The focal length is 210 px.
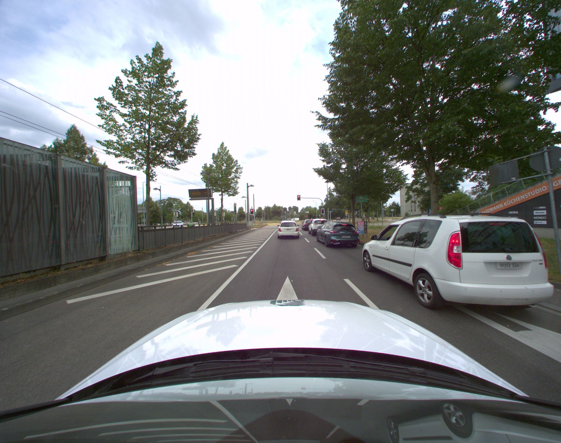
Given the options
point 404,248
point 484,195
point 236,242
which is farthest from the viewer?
point 484,195

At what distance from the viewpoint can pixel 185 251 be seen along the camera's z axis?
9659 mm

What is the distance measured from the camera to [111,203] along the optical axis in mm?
6267

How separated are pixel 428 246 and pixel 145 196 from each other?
9.64m

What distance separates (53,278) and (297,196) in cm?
3300

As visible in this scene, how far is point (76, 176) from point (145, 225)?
351 centimetres

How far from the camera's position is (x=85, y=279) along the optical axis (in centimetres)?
512

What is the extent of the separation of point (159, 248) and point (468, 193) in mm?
62160

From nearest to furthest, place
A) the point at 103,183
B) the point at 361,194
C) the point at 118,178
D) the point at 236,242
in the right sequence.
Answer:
the point at 103,183 < the point at 118,178 < the point at 236,242 < the point at 361,194

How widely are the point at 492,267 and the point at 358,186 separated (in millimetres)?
13864

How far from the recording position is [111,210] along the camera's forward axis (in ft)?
20.6

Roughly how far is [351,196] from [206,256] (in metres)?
13.8

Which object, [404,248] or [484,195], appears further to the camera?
[484,195]

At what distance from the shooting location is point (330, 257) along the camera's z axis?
28.3 feet

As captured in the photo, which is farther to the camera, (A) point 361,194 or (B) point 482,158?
(A) point 361,194

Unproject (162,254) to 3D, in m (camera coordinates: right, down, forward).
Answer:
(-4.96, 1.36, 8.53)

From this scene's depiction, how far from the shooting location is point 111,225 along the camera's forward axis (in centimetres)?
643

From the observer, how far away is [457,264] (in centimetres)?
321

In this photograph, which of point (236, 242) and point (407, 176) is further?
point (407, 176)

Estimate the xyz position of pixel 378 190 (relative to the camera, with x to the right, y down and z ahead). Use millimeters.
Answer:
(7266, -2305, 16186)

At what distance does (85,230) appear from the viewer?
557 cm

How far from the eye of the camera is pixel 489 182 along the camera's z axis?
605 cm

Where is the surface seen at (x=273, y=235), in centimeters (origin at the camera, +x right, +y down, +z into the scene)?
(-105, 145, 1995)
